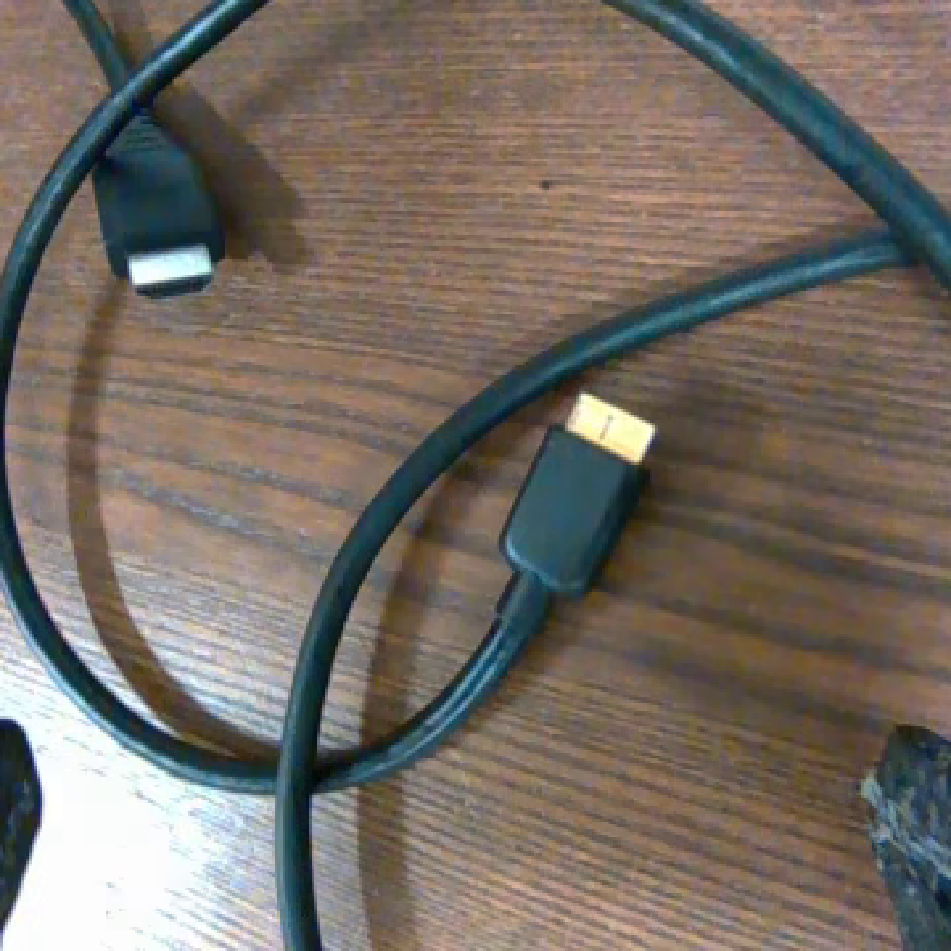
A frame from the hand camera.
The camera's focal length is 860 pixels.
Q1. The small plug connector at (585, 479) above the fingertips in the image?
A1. Yes.

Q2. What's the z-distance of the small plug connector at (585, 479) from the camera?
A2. The depth is 122 mm.

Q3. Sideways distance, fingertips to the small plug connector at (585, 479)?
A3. Around 18 mm right.

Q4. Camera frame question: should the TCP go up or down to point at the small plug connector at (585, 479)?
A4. Camera frame says up.

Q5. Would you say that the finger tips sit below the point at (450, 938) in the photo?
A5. No.

